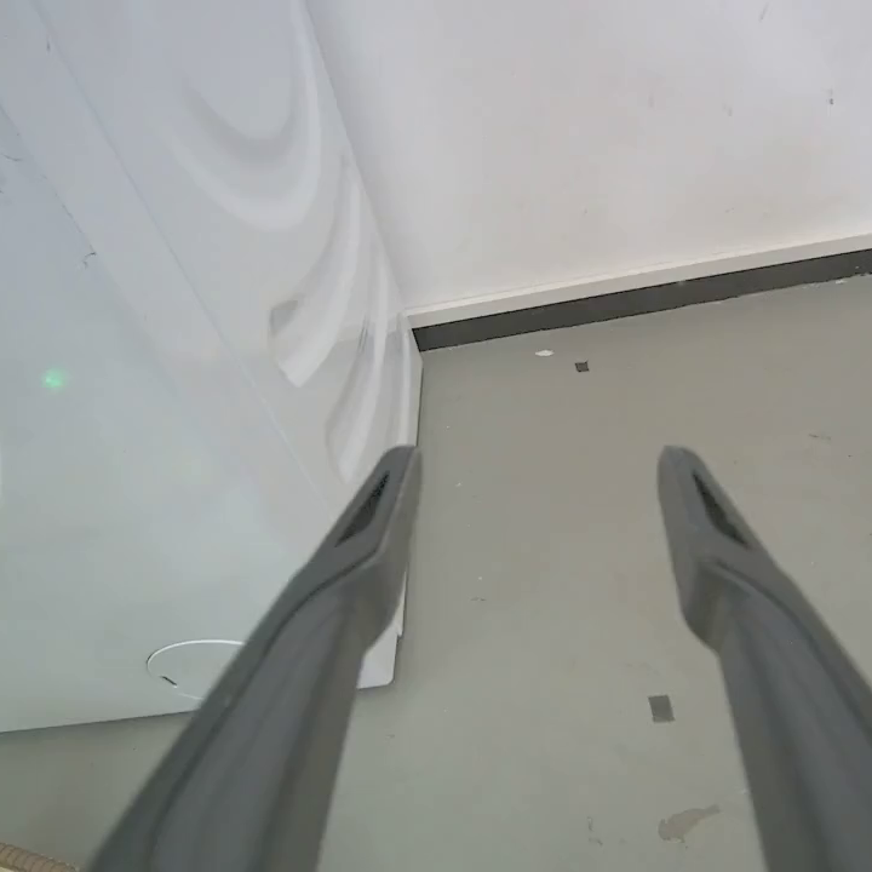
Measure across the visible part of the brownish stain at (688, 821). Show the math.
Physical size: about 4.5 cm
Edge pixels: (661, 836), (718, 807)
Size in the image = sqrt((718 - 661)^2 + (836 - 807)^2) = 64 px
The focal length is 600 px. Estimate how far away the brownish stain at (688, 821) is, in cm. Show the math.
Distance from the camera = focal length * physical size / size in the image = 600 * 4.5 / 64 = 42.2 cm
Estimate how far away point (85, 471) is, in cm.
29.5
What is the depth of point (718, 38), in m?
0.631
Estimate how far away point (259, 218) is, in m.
0.381
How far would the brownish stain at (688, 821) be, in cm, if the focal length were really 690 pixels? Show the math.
Distance from the camera = focal length * physical size / size in the image = 690 * 4.5 / 64 = 48.5 cm
